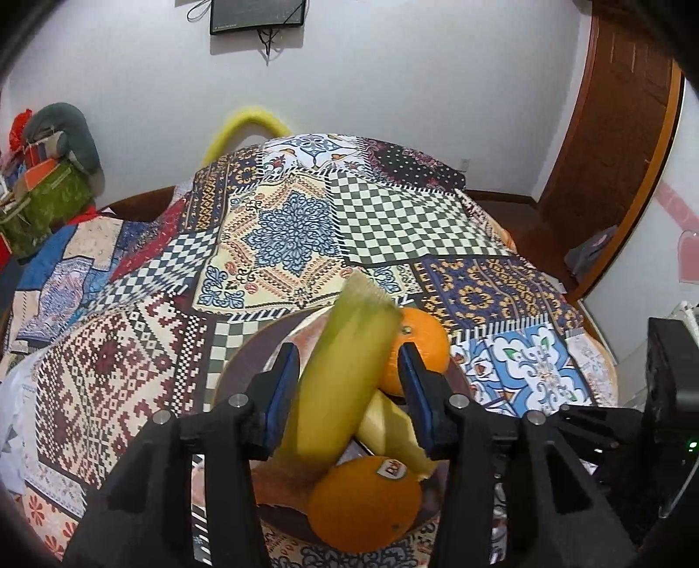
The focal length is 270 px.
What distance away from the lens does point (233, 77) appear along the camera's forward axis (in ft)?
2.807

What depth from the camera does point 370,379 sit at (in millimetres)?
146

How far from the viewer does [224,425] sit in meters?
0.063

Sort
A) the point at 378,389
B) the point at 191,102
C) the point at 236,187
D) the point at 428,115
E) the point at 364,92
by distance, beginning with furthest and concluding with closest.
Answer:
the point at 428,115, the point at 364,92, the point at 191,102, the point at 236,187, the point at 378,389

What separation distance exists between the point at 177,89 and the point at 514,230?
2084mm

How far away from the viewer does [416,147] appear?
1.362 metres

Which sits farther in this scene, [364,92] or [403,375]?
[364,92]

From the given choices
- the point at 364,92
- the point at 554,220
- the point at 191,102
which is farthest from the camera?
the point at 554,220

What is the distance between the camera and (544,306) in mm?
281

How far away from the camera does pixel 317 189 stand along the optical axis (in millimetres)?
379

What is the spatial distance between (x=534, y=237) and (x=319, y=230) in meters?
1.782

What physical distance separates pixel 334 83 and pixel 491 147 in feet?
3.584

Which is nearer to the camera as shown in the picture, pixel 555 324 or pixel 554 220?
pixel 555 324

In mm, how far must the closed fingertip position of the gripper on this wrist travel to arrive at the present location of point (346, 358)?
13

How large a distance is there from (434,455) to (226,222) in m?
0.359

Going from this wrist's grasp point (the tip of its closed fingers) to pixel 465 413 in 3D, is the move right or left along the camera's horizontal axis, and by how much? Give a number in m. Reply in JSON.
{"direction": "right", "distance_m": 0.035}

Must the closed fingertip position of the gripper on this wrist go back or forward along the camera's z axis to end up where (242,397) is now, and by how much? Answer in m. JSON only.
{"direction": "back", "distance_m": 0.055}

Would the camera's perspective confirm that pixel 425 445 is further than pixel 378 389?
No

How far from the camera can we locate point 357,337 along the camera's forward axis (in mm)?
147

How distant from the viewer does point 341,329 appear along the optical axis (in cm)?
14.9

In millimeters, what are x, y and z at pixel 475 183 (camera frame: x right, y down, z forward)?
(872, -687, 1645)

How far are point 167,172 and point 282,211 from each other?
120.2 cm

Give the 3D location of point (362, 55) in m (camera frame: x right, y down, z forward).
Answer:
(0.058, -1.047, 0.917)

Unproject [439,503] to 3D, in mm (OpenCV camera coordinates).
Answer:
(59, 146, 124)

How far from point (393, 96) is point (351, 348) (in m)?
1.386

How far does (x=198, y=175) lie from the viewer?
50.5cm

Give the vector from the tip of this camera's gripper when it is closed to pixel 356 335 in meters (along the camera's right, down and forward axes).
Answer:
(0.004, -0.005, 0.017)
